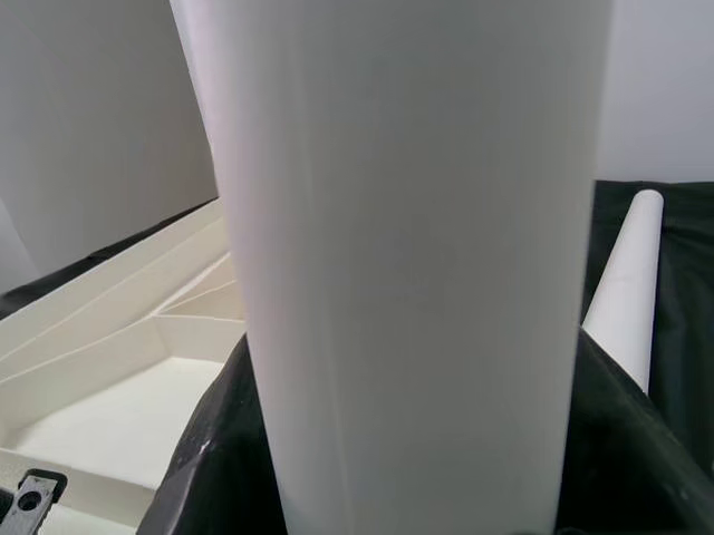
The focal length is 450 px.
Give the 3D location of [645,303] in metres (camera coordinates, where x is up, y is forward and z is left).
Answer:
(-0.027, 0.290, -0.186)

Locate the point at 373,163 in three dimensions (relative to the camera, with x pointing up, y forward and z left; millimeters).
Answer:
(10, 48, -2)

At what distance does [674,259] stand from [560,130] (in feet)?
1.312

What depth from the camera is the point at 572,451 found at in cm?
6.3

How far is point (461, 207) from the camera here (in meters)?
0.049

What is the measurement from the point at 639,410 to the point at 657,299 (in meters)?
0.310

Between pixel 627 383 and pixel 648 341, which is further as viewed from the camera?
pixel 648 341

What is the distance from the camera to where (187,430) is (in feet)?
0.208

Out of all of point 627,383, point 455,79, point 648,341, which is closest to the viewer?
point 455,79

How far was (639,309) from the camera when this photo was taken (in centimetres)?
28.4

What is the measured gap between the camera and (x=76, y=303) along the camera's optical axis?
355mm

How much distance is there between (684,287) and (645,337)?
98 mm

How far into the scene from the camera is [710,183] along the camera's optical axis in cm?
45.7

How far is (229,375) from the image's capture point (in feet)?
0.230

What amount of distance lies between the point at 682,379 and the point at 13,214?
1056 millimetres

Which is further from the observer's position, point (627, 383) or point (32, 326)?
point (32, 326)

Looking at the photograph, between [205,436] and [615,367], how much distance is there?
6.0 centimetres

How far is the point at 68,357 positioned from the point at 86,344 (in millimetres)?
27

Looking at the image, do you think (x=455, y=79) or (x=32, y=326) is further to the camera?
(x=32, y=326)

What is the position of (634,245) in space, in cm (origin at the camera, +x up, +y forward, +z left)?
(1.3, 35.8, -22.0)

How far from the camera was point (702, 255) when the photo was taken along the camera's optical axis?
37.3 cm

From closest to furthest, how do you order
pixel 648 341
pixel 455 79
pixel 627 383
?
1. pixel 455 79
2. pixel 627 383
3. pixel 648 341

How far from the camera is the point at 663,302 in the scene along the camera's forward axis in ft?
1.025
